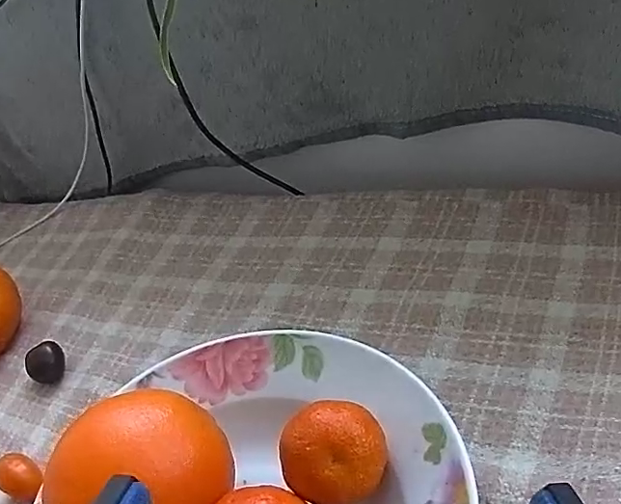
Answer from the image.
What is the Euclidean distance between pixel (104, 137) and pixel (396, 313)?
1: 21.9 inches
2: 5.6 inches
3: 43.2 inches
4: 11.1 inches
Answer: 4
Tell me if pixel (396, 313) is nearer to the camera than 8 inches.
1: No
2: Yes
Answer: 1
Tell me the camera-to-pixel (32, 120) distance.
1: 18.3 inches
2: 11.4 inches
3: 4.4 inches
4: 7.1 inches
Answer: 1
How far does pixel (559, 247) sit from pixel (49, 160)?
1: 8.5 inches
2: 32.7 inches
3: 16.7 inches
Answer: 3
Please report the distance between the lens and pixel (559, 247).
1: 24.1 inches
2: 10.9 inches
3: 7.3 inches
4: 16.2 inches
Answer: 2
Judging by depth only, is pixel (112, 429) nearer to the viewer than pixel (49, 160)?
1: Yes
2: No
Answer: 1
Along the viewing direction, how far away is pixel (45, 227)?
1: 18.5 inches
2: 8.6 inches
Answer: 1
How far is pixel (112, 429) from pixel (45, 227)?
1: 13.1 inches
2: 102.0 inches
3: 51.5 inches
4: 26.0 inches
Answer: 1
